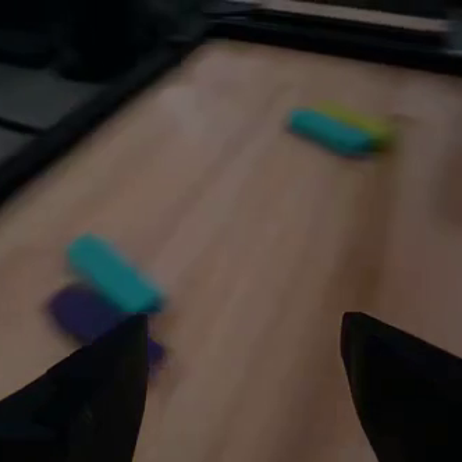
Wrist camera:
Given the fingertips' 30 cm straight-line range, does the cyan block at <113, 273> lie out of range? -> Nope.
For avoiding the purple block at <93, 313>, which lateral direction is correct for the gripper? -> Right.
moving the gripper 7 cm forward: do the fingertips end up past the purple block at <93, 313>? -> Nope.
